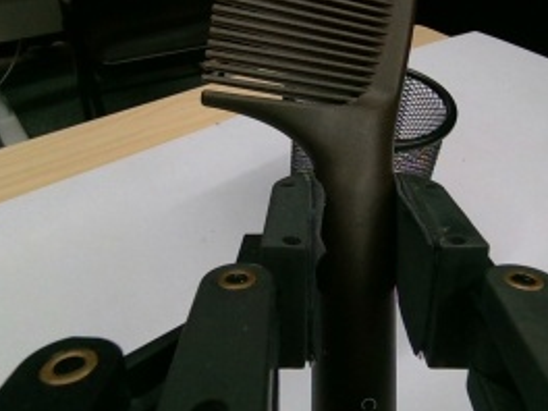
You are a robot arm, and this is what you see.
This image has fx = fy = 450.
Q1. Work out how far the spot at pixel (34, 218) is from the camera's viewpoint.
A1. 30.0 cm

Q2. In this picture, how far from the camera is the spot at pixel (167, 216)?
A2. 30.3 cm

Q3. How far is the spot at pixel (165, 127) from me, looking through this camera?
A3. 41.8 cm

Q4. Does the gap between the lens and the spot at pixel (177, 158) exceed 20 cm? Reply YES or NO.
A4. YES

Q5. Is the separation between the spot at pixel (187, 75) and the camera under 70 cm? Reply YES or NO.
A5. NO

